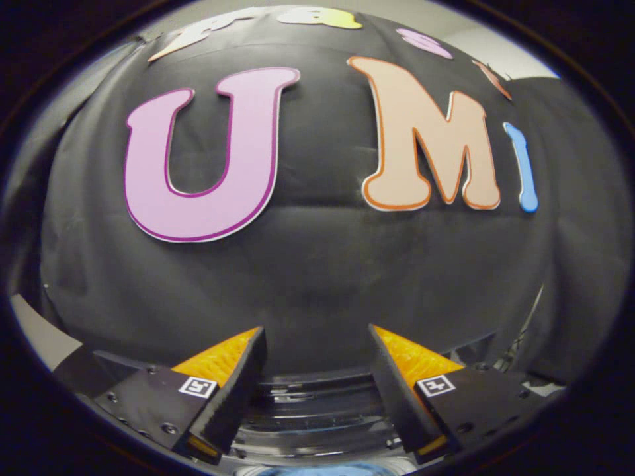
In this image, the depth of the point at column 334, row 162 is roughly 26.0 centimetres.
distance from the point at column 315, row 227 to the point at column 416, row 375 is roughly 22.4 centimetres
Taking depth into account, the point at column 421, row 225 and the point at column 487, row 170 are 20.6 centimetres apart.
Depth-wise, of the point at column 421, row 125 and the point at column 487, row 170, the nearer is the point at column 421, row 125.
The estimated depth of the point at column 308, row 234 from the camera is 27.4 centimetres.
The point at column 308, row 234 lies at a distance from the point at column 334, row 162 of about 11.1 centimetres.
The point at column 416, row 375 lies at roughly 7.4 centimetres from the camera.
From the lens, the point at column 421, row 225 is about 28.8 centimetres away.
